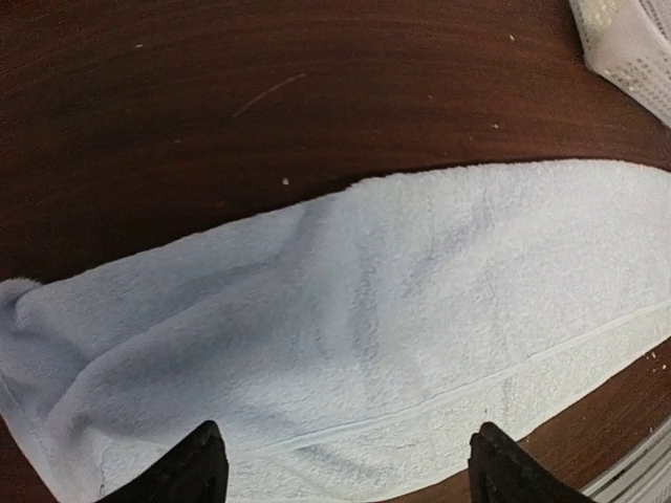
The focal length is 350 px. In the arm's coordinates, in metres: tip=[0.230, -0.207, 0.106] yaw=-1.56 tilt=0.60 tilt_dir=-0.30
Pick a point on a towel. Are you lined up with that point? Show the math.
Towel: at (350, 329)
Spot straight below the gripper: (311, 383)
Error right in the image ≈ 0.020 m
Error up in the image ≈ 0.030 m
Image right, in the arm's axes = (cos(yaw), sin(yaw)) = (cos(-1.56), sin(-1.56)) = (0.011, -1.000)
Image up, in the arm's axes = (-sin(yaw), cos(yaw)) = (1.000, 0.011)
Move = error right × image right + error up × image up = 0.020 × (0.011, -1.000) + 0.030 × (1.000, 0.011) = (0.030, -0.020) m
Target = tip + move = (0.230, -0.207) + (0.030, -0.020) = (0.260, -0.227) m
Distance to move = √(0.030² + (-0.020)²) = 0.036 m
Lined up (within 0.02 m)? 0.036 ≥ 0.02, so no
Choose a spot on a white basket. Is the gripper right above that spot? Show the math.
White basket: at (606, 26)
Spot straight below the gripper: (311, 383)
Error right in the image ≈ 0.261 m
Error up in the image ≈ 0.297 m
Image right, in the arm's axes = (cos(yaw), sin(yaw)) = (cos(-1.56), sin(-1.56)) = (0.011, -1.000)
Image up, in the arm's axes = (-sin(yaw), cos(yaw)) = (1.000, 0.011)
Move = error right × image right + error up × image up = 0.261 × (0.011, -1.000) + 0.297 × (1.000, 0.011) = (0.300, -0.258) m
Target = tip + move = (0.230, -0.207) + (0.300, -0.258) = (0.530, -0.465) m
Distance to move = √(0.300² + (-0.258)²) = 0.396 m
Lined up (within 0.02 m)? 0.396 ≥ 0.02, so no
